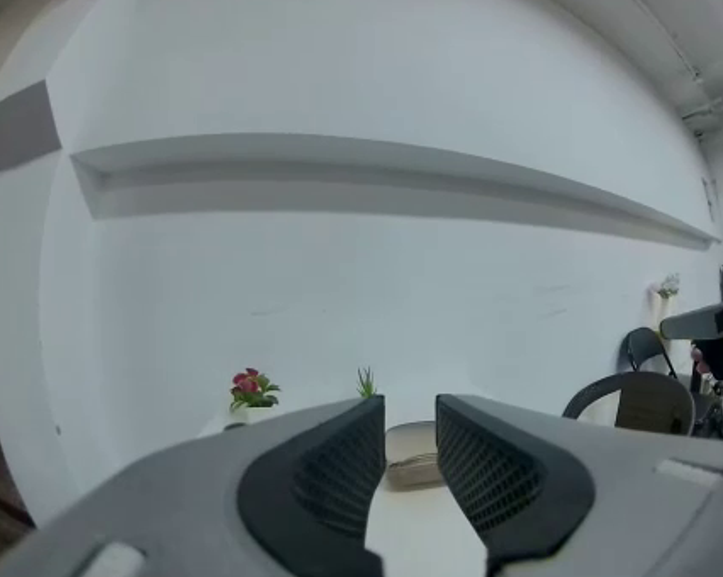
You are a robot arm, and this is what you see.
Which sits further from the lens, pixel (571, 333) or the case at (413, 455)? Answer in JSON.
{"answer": "pixel (571, 333)"}
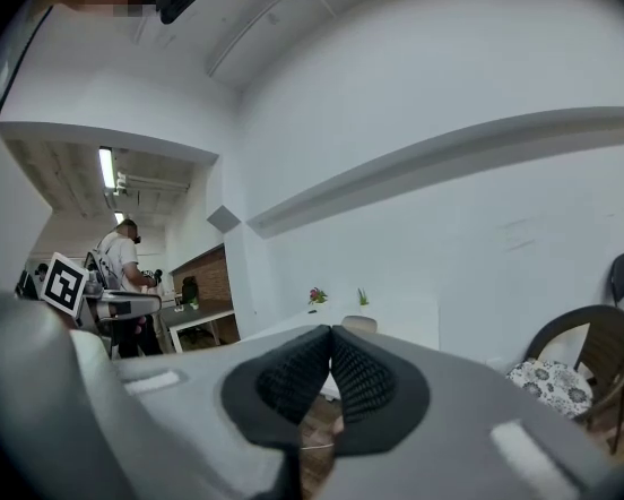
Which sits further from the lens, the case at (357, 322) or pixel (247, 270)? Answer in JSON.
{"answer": "pixel (247, 270)"}
